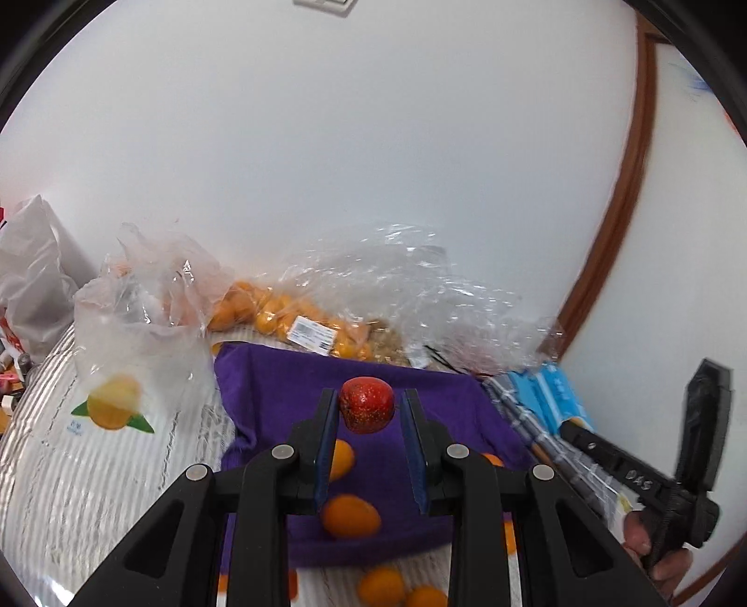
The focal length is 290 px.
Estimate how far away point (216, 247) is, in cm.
37.5
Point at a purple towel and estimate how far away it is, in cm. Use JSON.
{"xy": [271, 388], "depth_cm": 27.8}
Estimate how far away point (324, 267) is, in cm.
42.2
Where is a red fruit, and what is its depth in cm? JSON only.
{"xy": [367, 399], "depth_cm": 11.7}
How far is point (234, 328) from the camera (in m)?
0.351
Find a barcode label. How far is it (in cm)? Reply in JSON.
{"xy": [312, 335], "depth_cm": 36.9}
